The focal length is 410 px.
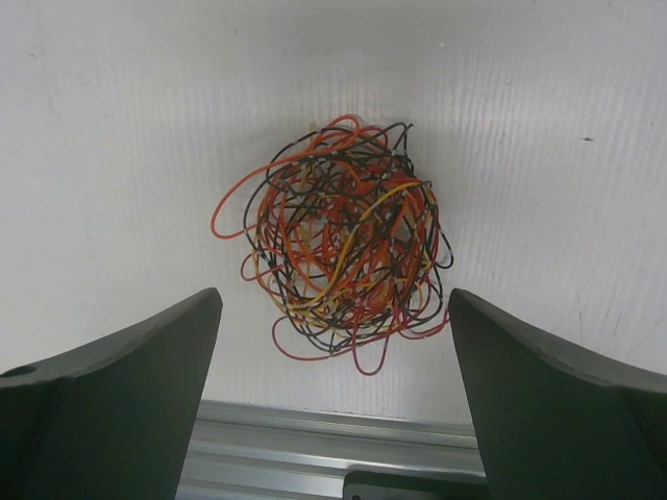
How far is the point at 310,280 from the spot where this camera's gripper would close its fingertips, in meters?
0.09

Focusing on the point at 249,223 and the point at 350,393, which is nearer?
the point at 249,223

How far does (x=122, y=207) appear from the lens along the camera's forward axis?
258mm

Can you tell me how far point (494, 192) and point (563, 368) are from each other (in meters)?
0.17

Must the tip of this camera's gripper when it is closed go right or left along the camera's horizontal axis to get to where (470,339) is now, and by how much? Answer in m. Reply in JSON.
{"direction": "right", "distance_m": 0.042}

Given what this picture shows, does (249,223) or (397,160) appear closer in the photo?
(397,160)

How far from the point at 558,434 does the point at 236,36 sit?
0.23 metres

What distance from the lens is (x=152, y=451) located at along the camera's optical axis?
98mm

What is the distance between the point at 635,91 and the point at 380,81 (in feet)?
0.42

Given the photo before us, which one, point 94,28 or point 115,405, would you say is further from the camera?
point 94,28

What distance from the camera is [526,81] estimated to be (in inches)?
8.36

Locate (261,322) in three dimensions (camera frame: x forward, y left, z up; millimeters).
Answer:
(275, 52, -51)

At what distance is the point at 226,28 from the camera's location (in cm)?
22.0

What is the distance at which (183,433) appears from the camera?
0.12m

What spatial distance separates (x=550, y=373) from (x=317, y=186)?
15.7 centimetres

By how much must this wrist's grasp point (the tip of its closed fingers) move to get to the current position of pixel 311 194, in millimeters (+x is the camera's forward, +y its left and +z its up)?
(67, 14, 45)

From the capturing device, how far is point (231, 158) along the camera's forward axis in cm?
24.0

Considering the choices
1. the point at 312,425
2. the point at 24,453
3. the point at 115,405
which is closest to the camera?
the point at 24,453

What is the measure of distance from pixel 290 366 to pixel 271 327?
0.105 feet

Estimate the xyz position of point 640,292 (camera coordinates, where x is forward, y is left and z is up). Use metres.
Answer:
(0.241, -0.176, -0.027)

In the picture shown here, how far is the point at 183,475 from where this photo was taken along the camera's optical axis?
328 mm

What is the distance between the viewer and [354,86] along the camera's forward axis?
22.1cm

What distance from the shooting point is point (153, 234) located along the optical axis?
0.26m

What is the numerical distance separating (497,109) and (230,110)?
0.475 ft

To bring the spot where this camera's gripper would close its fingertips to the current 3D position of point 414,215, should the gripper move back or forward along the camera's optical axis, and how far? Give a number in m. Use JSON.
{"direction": "forward", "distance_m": 0.055}

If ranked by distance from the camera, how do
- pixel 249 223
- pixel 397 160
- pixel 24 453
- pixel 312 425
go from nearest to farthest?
pixel 24 453 → pixel 397 160 → pixel 249 223 → pixel 312 425

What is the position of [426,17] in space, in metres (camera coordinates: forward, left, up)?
(0.208, -0.043, 0.115)
